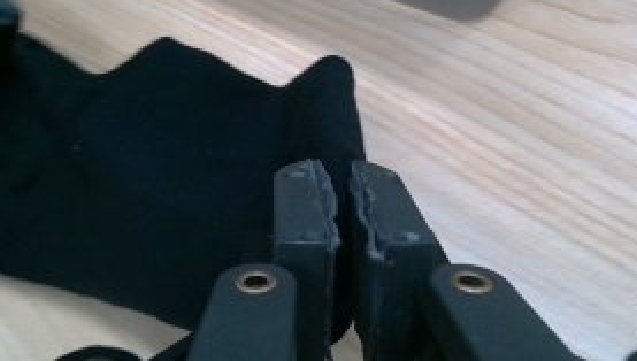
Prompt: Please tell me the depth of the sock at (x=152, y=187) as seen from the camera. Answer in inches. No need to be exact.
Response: I'd say 5 inches.

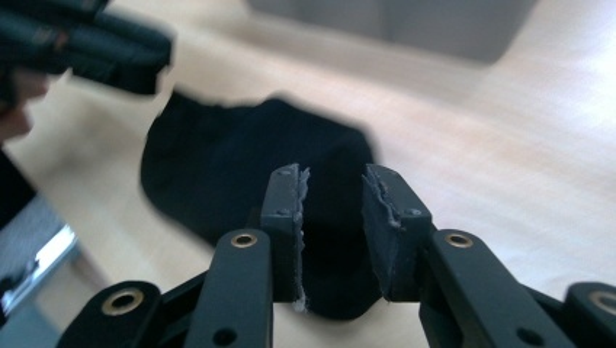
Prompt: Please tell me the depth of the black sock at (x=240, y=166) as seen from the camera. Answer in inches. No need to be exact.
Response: I'd say 7 inches.

